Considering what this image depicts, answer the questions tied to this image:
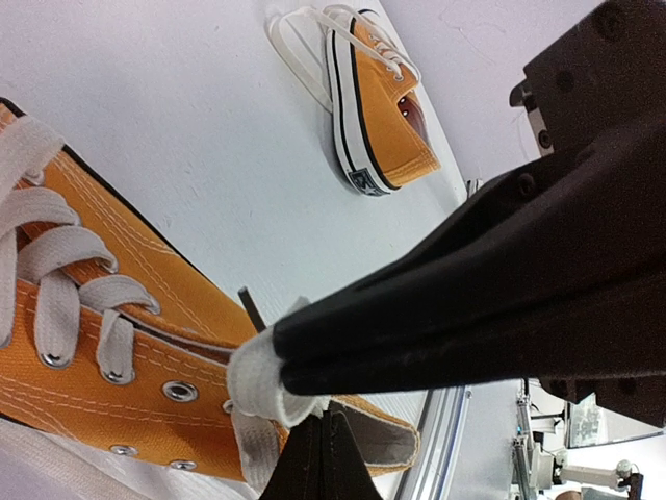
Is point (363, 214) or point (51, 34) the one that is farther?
point (363, 214)

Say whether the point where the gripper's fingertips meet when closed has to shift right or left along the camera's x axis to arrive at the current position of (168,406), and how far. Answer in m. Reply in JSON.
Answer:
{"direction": "left", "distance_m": 0.042}

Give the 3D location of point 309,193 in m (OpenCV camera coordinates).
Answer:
(-0.010, -0.035, 0.244)

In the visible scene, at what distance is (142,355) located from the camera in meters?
0.07

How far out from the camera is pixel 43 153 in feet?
0.21

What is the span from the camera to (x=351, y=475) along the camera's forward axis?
61 mm

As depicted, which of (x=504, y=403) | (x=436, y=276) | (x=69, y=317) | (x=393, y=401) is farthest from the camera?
(x=504, y=403)

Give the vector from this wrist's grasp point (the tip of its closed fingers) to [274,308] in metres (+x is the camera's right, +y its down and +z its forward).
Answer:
(-0.028, -0.016, 0.100)

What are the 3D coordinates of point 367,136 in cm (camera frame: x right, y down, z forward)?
(3.3, -8.1, 26.2)

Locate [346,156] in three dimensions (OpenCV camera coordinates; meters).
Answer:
(0.017, -0.067, 0.270)

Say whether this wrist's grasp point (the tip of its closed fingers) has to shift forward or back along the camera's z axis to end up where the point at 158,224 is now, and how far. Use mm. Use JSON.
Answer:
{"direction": "forward", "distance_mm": 53}

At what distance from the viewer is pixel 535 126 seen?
92mm

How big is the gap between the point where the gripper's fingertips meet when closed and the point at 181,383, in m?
0.04

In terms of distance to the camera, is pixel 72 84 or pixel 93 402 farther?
pixel 72 84

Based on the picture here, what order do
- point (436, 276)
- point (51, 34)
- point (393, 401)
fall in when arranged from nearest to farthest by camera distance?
point (436, 276) < point (51, 34) < point (393, 401)

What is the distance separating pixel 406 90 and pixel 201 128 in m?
0.19

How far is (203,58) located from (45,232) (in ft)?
0.53

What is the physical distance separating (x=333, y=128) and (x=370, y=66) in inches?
2.72

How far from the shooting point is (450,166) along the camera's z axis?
60.7 cm

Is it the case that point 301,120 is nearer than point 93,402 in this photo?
No

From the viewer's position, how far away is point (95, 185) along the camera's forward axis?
95mm

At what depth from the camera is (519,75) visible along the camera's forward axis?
0.55 m

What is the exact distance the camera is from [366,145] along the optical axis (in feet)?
0.85

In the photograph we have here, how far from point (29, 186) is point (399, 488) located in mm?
327

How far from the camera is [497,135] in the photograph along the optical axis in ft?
2.08

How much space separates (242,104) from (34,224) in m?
0.17

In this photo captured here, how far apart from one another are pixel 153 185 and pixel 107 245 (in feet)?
0.22
